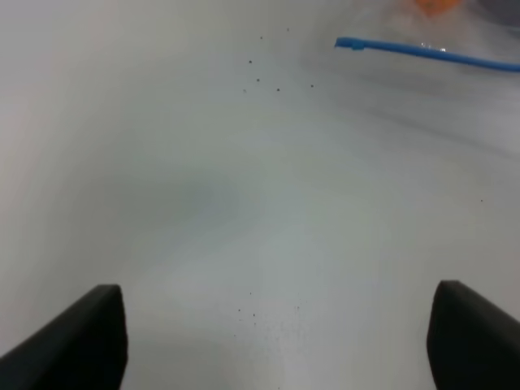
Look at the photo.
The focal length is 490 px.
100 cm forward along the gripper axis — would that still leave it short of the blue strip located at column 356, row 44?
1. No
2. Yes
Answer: 1
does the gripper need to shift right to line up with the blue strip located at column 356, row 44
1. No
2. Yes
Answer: 2
